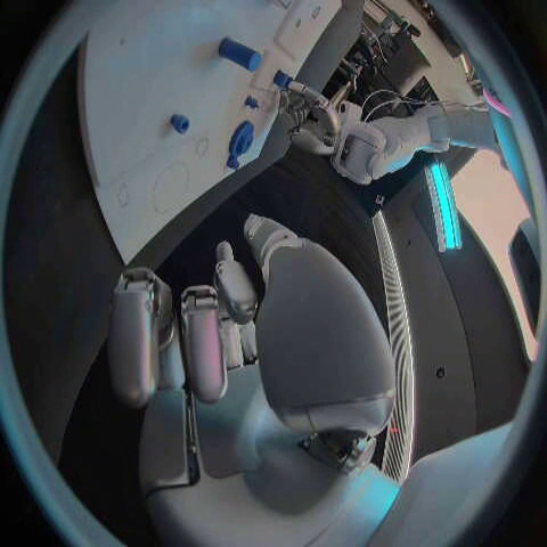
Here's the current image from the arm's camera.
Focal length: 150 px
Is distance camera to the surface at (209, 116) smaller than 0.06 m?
No
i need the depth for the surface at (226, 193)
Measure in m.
0.379 m
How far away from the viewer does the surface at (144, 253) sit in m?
0.191 m
